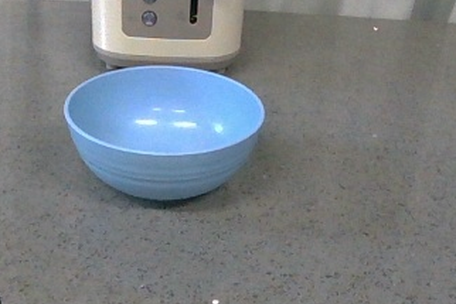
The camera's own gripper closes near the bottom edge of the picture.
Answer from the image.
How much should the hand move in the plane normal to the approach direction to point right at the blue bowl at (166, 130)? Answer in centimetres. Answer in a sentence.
The in-plane displacement from the gripper axis to the blue bowl at (166, 130) amounts to 1.7 centimetres to the left and 12.1 centimetres down.
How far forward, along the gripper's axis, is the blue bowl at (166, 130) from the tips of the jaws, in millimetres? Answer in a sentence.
Counting only the direction the gripper points, the blue bowl at (166, 130) is ahead of the jaw tips by 332 millimetres.
